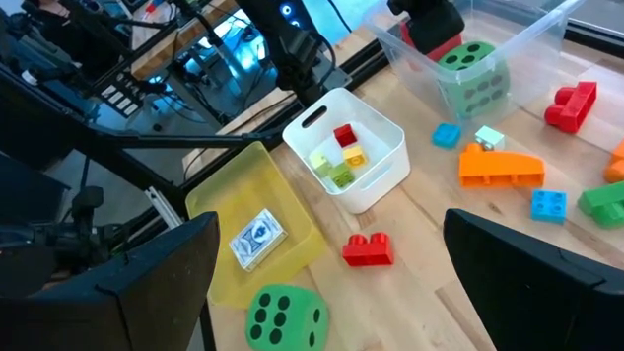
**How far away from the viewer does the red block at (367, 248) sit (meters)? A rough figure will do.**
0.43 meters

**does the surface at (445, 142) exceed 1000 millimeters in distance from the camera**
no

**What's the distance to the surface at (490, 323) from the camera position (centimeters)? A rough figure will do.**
9 centimeters

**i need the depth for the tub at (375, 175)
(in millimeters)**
465 millimeters

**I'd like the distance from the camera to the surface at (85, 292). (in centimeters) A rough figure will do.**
6 centimeters

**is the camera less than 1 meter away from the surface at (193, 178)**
yes

